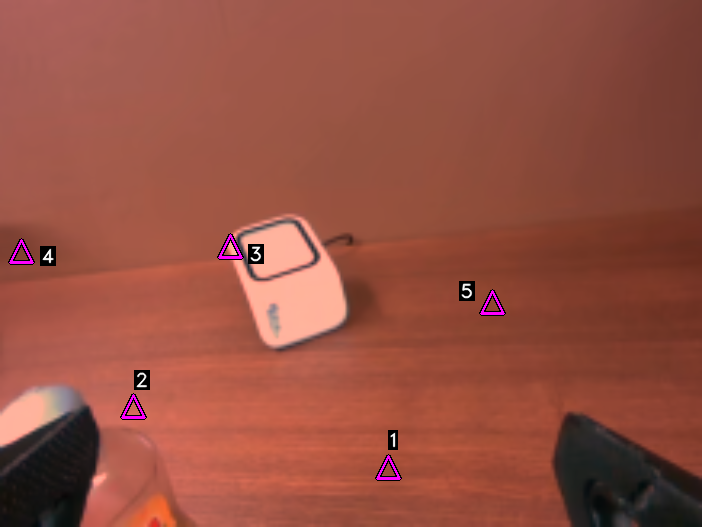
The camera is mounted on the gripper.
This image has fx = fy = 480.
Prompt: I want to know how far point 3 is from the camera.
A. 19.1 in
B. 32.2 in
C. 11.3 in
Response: A. 19.1 in

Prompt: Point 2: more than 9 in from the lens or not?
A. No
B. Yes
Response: B. Yes

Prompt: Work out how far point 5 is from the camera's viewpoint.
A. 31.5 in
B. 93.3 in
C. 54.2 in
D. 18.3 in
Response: D. 18.3 in

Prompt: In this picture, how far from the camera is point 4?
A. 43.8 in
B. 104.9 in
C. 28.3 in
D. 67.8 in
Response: C. 28.3 in

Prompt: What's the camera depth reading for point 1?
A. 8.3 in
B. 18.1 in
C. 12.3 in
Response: C. 12.3 in

